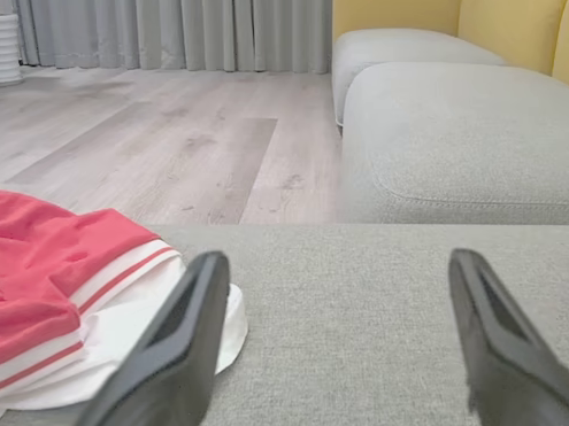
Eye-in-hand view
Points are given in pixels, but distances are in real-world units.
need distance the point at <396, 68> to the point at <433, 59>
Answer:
0.36 meters
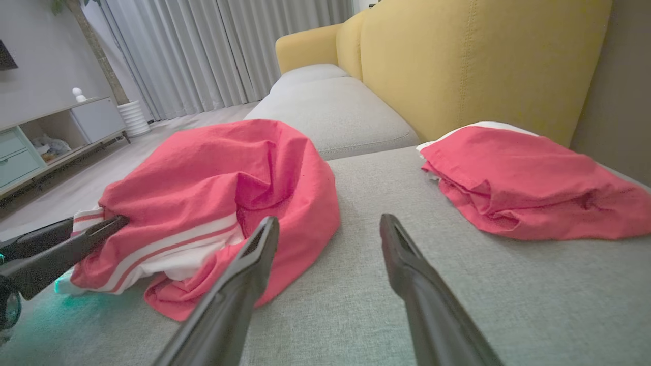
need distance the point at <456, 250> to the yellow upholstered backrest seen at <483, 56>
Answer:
0.44 meters
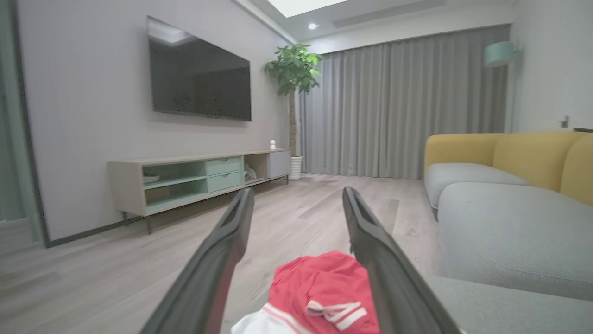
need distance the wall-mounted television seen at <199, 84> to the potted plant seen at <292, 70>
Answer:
1.48 meters
